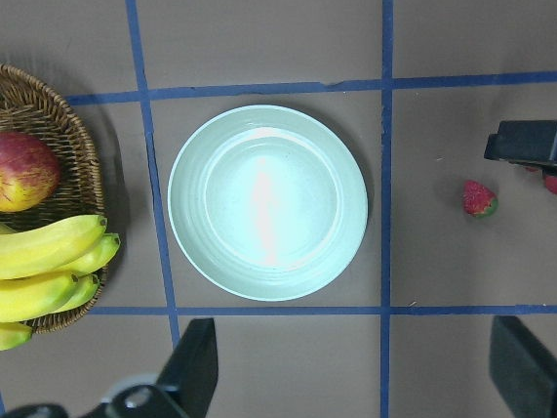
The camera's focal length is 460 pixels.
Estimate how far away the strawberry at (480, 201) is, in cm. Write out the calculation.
Actual span ≈ 3.2 cm
Edge pixels: (480, 184), (480, 217)
Apparent span = 217 - 184 = 33 px
Distance = focal length · actual span / apparent span = 460 · 3.2 / 33 = 44.6 cm
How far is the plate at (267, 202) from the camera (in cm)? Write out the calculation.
Actual span ≈ 19.6 cm
Edge pixels: (168, 203), (367, 203)
Apparent span = 367 - 168 = 199 px
Distance = focal length · actual span / apparent span = 460 · 19.6 / 199 = 45.3 cm
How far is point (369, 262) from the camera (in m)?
0.482
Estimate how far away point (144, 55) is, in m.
0.440
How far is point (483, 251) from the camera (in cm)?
47.1
